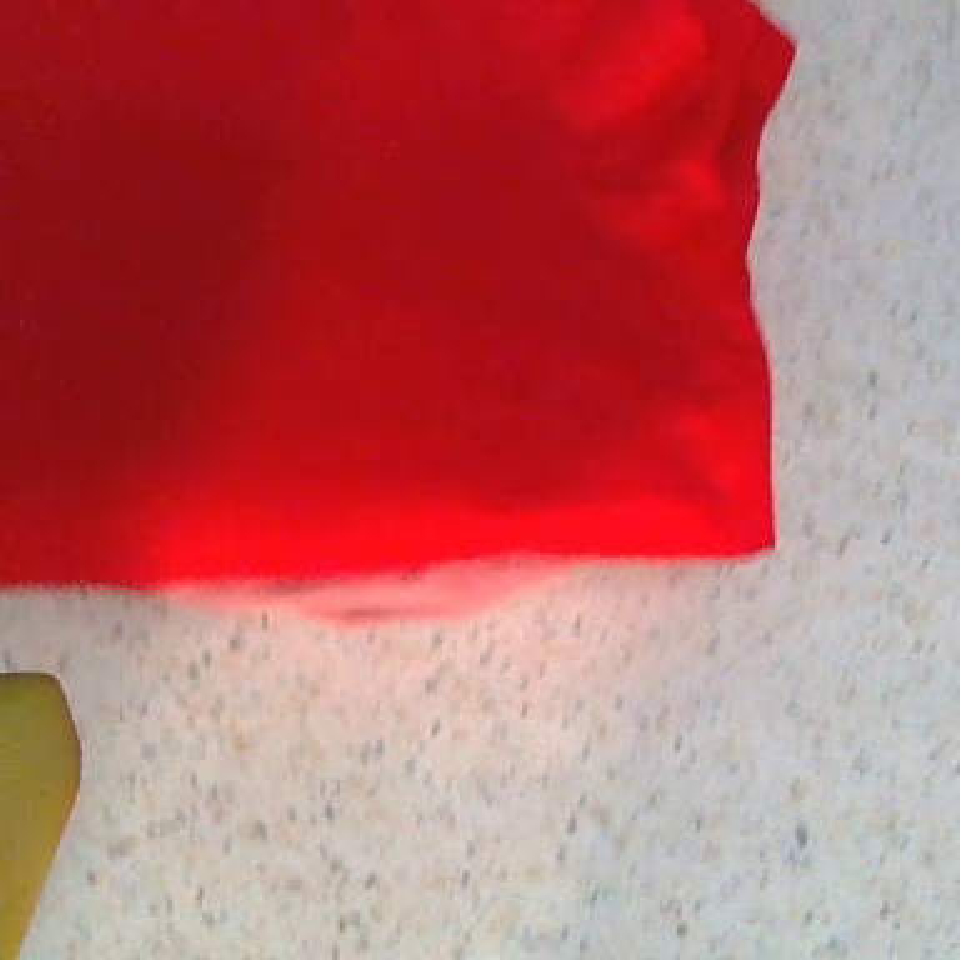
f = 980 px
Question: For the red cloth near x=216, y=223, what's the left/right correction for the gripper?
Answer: 7.7 cm to the left

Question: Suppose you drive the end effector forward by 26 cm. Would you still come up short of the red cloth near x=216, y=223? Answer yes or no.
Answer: no

